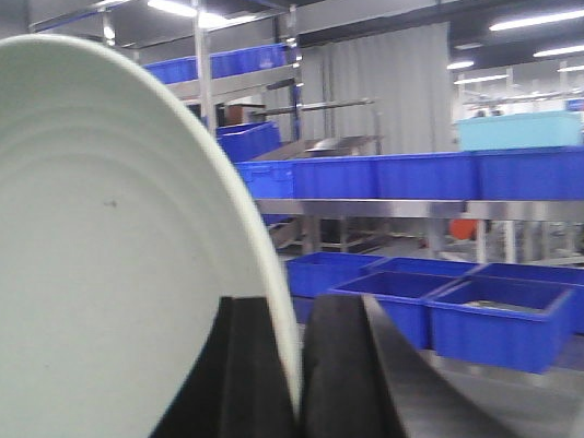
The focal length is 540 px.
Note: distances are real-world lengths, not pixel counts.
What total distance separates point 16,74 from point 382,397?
15.0cm

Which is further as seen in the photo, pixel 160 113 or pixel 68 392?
pixel 68 392

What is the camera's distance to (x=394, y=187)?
1865mm

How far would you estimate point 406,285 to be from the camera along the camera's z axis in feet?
7.032

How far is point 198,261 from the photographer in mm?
148

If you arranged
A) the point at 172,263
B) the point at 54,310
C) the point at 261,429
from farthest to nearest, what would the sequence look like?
the point at 54,310, the point at 172,263, the point at 261,429

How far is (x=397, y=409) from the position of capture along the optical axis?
3.05 inches

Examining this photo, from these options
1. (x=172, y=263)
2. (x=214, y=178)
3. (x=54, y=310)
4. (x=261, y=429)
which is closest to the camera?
(x=261, y=429)

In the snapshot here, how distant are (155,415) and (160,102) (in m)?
0.087

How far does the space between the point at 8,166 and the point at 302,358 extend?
14.0 cm

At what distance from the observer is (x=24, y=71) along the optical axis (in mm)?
167

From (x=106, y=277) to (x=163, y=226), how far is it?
0.029 metres

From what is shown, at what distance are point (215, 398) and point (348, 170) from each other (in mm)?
1884

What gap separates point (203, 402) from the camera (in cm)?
8.4

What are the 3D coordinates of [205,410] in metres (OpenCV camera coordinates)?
(-0.013, 0.028, 0.082)

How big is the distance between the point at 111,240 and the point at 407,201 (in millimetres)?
1661

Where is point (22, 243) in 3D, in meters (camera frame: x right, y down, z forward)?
(-0.091, 0.008, 0.186)

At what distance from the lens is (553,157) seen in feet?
4.915

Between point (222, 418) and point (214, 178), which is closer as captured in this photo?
point (222, 418)

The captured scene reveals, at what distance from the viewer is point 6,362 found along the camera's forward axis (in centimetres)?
18.7

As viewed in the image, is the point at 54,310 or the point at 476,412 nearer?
the point at 476,412

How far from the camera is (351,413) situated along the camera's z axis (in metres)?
0.082

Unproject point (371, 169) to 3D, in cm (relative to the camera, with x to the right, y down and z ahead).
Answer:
(28.2, -17.5, 191.2)
